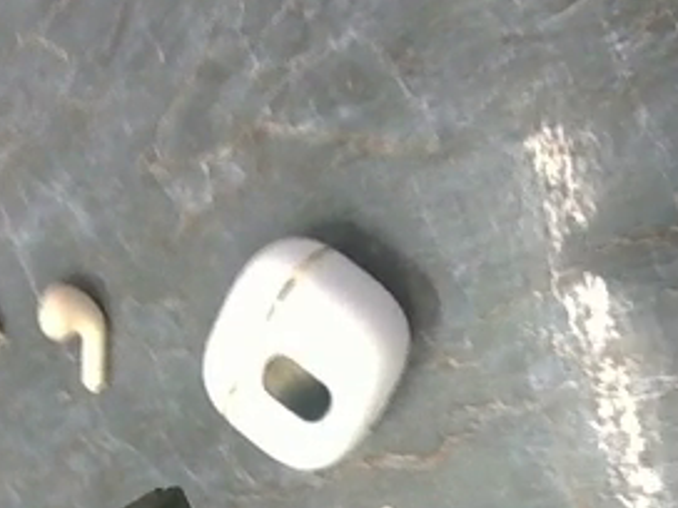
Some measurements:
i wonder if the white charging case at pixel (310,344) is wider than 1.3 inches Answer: yep
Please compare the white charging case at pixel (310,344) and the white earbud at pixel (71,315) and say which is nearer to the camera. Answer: the white charging case
